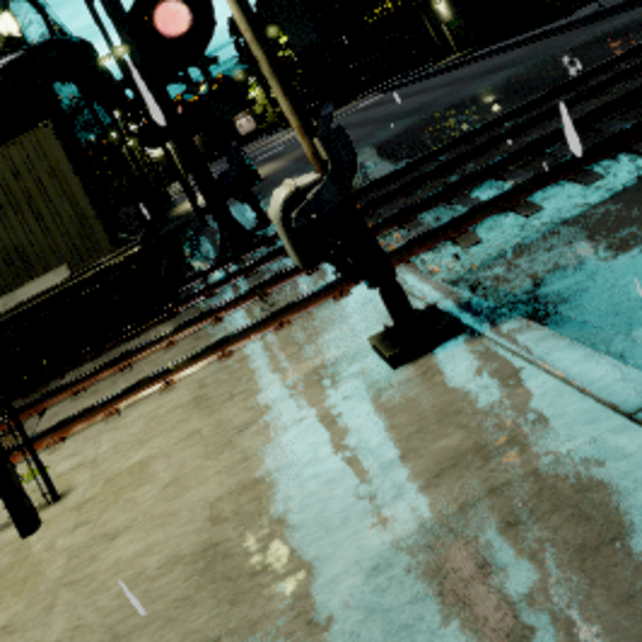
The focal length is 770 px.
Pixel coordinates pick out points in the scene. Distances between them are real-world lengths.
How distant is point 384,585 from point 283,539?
1.00 meters

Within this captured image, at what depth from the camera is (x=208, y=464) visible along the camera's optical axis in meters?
6.90

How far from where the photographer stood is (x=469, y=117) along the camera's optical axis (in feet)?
72.4

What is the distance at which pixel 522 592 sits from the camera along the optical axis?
3973 mm

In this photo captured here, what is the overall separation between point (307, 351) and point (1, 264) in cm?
733

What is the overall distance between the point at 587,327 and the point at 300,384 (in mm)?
2536

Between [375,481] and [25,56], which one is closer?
[375,481]

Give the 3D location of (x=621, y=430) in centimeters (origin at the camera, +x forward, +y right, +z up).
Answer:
(475, 154, -50)

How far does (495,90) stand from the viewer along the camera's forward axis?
25027 mm

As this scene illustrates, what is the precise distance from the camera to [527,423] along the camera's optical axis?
524cm

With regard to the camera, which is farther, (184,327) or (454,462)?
(184,327)

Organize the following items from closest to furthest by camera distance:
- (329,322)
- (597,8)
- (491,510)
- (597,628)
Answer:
1. (597,628)
2. (491,510)
3. (329,322)
4. (597,8)

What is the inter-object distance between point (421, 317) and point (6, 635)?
4.07 meters

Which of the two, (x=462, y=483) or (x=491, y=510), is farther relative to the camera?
(x=462, y=483)

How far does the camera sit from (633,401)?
4.90 m

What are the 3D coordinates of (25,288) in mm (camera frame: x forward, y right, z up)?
(13211, -5242, 565)

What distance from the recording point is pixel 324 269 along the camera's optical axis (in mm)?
11654

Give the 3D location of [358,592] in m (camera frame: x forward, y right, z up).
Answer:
(4.47, 0.13, -1.31)

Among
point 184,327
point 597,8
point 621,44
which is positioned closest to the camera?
point 184,327

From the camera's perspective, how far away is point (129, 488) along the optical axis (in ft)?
23.7

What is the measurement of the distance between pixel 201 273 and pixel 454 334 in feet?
31.8

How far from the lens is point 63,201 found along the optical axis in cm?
1310

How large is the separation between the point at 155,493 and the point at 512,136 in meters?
10.3
